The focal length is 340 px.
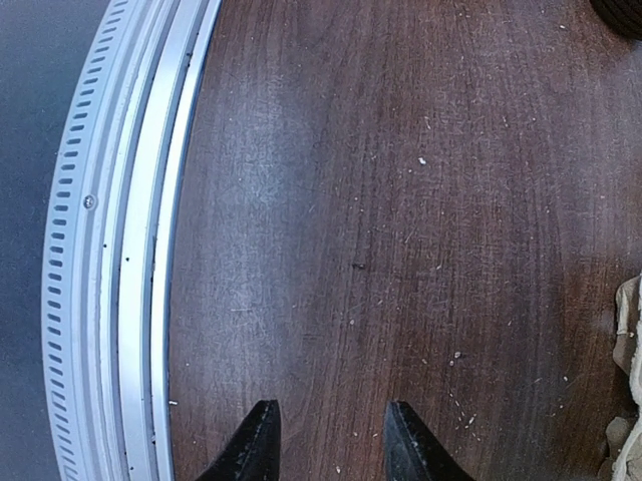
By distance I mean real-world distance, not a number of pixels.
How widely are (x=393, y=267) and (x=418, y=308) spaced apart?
29mm

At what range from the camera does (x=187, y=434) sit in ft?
0.642

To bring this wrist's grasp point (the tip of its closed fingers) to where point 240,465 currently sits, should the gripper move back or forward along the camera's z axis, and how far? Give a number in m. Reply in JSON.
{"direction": "back", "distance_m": 0.032}

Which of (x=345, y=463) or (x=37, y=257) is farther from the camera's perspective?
(x=37, y=257)

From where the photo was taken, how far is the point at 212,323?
20.1cm

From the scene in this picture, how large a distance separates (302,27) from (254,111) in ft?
0.249

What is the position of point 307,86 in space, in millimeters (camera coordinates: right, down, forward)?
(-12, -100, 210)

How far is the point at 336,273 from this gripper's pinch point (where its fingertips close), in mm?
112

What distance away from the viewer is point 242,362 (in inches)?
7.79

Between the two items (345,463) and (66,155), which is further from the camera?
(66,155)

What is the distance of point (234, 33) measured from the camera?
8.57 inches

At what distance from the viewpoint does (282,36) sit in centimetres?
21.5

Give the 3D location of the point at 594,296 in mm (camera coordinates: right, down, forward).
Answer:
(189, 41, 185)

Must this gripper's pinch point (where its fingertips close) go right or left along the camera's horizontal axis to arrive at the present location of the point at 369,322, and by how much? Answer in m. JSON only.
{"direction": "right", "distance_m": 0.024}

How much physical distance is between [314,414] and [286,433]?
0.024 metres

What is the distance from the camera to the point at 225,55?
0.216 metres

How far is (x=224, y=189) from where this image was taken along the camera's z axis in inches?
8.17

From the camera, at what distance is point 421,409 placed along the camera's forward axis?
188 millimetres

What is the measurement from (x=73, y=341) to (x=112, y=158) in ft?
0.469

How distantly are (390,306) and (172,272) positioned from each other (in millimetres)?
140

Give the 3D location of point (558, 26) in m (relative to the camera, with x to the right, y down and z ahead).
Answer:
(0.198, -0.180, 0.203)

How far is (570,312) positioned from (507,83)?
16.5 centimetres

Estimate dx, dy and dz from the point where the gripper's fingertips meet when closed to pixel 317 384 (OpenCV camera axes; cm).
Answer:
(-0.7, 3.4, 10.2)

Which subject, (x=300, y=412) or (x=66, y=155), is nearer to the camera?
(x=300, y=412)

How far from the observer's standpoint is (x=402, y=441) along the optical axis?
77mm
